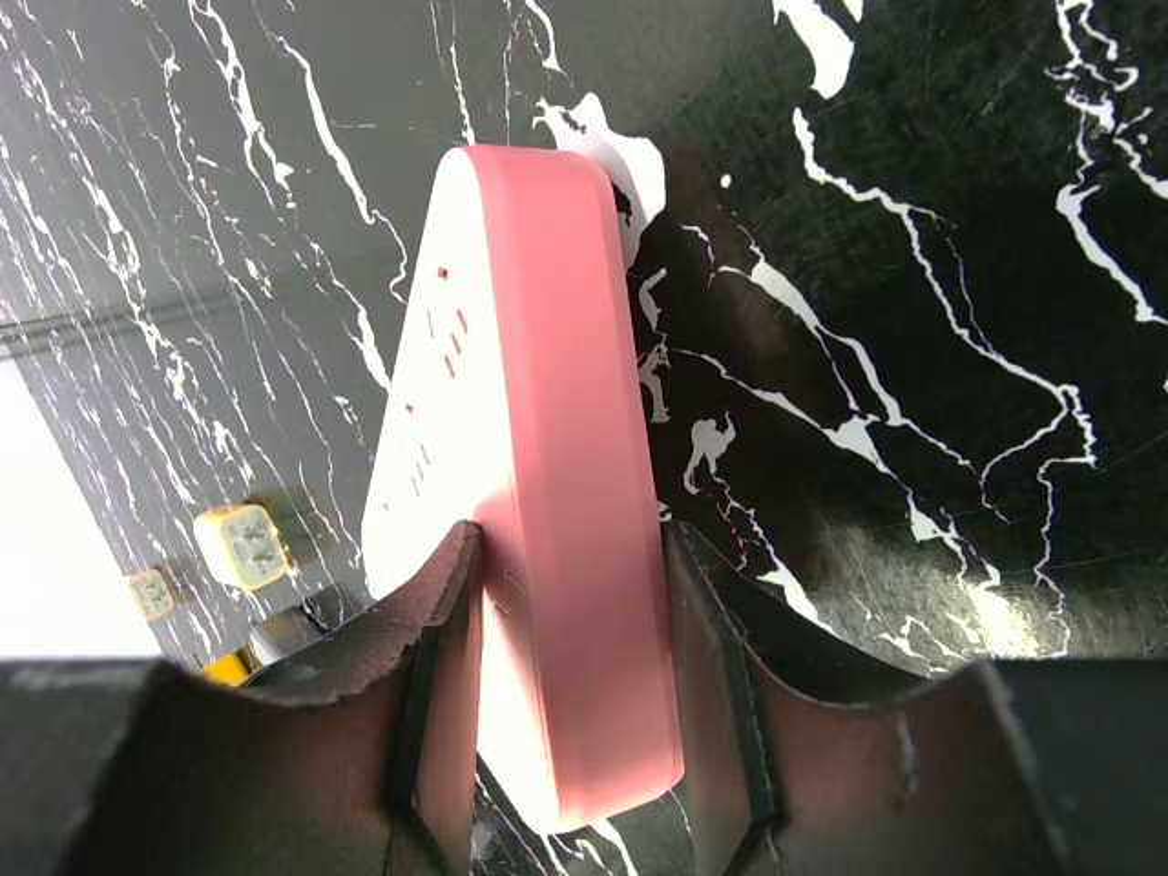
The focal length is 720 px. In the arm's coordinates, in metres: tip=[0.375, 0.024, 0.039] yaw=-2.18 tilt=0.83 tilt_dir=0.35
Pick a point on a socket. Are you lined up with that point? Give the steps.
Socket: at (548, 458)
Going straight down, the gripper lands at: (675, 483)
Offset right in the image ≈ 0.004 m
Offset up in the image ≈ 0.025 m
Image right, in the arm's axes = (cos(yaw), sin(yaw)) = (cos(-2.18), sin(-2.18)) = (-0.572, -0.820)
Image up, in the arm's axes = (-sin(yaw), cos(yaw)) = (0.820, -0.572)
Move = offset right · image right + offset up · image up = 0.004 · (-0.572, -0.820) + 0.025 · (0.820, -0.572) = (0.018, -0.018) m
New position = tip + move = (0.375, 0.024) + (0.018, -0.018) = (0.393, 0.006) m
Length of the move = √(0.018² + (-0.018)²) = 0.025 m
Lined up (within 0.02 m)? 0.025 ≥ 0.02, so no
